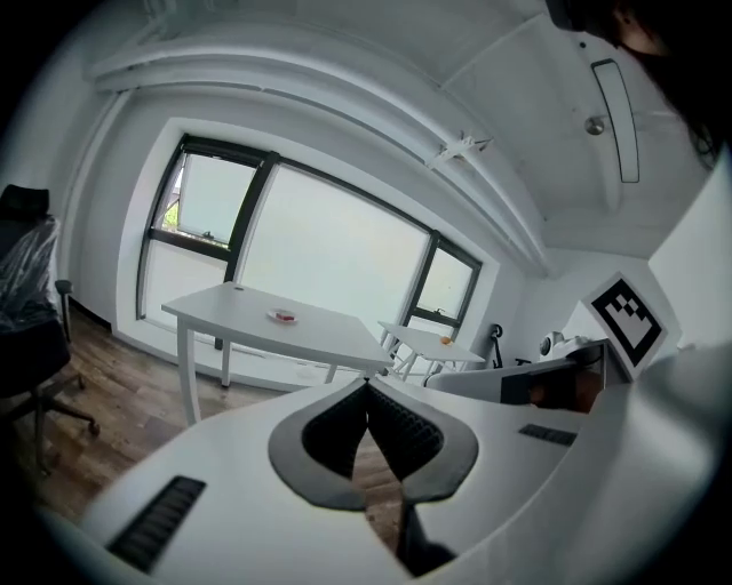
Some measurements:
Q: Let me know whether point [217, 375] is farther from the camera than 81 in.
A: no
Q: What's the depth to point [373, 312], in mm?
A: 1534 mm
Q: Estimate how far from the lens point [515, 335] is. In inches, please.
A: 79.6 in
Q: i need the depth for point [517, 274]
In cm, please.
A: 187.0 cm
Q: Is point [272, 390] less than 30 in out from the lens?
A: no
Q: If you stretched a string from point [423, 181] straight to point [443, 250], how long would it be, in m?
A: 0.780 m
